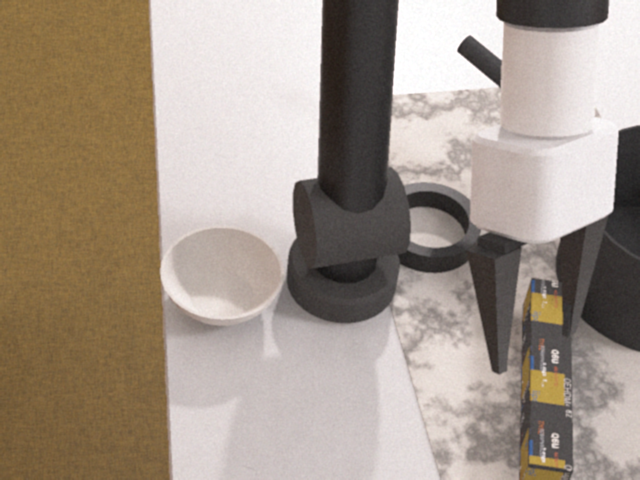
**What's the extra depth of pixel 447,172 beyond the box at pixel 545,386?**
0.230 meters

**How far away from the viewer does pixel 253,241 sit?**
1.190 meters

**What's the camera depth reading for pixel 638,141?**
1.232 meters

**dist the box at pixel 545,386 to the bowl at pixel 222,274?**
0.321 meters

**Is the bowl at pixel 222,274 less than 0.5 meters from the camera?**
no

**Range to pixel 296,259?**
1.174 meters

